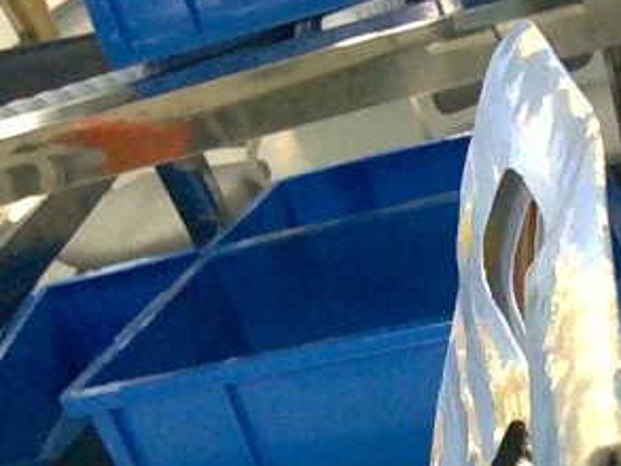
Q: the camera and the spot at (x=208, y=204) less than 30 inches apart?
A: No.
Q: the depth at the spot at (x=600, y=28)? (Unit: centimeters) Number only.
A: 41.4
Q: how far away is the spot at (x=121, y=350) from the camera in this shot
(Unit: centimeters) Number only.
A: 80.6
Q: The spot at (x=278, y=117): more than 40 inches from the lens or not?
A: No.
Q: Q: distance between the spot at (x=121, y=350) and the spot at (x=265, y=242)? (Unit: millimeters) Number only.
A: 248
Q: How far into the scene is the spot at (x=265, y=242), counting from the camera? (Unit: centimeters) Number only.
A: 100.3
